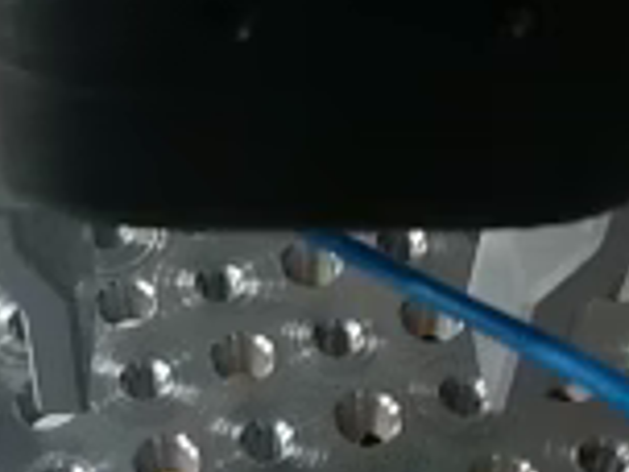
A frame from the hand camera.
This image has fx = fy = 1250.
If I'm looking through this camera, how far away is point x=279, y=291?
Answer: Roughly 17.7 centimeters from the viewpoint.
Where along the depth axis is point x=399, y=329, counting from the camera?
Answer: It's roughly 17.4 centimeters from the lens.
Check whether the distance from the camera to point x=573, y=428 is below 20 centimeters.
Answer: Yes
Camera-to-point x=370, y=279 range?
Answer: Estimated at 17.9 centimeters.
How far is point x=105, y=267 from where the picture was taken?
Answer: The depth is 18.0 centimeters.
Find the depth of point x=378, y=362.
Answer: About 17.0 centimeters.
